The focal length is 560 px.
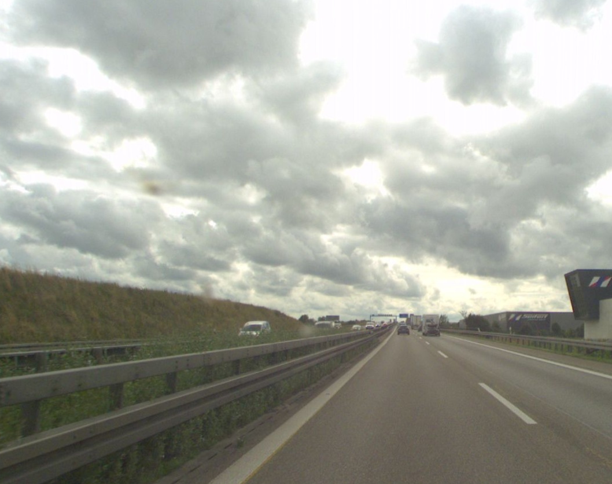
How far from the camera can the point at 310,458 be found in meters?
6.24

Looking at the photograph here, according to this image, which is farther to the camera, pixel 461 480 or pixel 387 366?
pixel 387 366

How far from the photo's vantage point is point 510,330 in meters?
44.0

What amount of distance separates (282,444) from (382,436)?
135cm

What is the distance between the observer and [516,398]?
10699mm

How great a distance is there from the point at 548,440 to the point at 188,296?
76.3m

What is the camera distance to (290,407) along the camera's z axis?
10.4 metres

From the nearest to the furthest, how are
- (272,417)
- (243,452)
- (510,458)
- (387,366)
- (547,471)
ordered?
(547,471)
(510,458)
(243,452)
(272,417)
(387,366)

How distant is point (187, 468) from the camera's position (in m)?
6.13

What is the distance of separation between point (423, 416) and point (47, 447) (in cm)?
618

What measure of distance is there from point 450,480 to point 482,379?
1014 centimetres

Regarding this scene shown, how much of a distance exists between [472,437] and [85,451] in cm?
467

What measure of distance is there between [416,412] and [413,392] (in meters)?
2.92

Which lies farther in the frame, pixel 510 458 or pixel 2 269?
pixel 2 269

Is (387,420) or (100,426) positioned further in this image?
(387,420)

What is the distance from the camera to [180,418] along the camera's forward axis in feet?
20.9

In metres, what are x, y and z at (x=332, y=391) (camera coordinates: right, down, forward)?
(0.70, 3.44, 12.96)

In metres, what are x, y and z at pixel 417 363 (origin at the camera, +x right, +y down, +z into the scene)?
(4.54, 4.74, 21.63)

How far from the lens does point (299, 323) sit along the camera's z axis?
75.5 ft

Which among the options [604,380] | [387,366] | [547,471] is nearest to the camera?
[547,471]

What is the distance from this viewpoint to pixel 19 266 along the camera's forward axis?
4660 centimetres

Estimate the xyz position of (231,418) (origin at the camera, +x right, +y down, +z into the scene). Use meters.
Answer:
(-1.03, 2.51, 8.09)

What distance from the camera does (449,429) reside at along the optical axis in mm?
7632
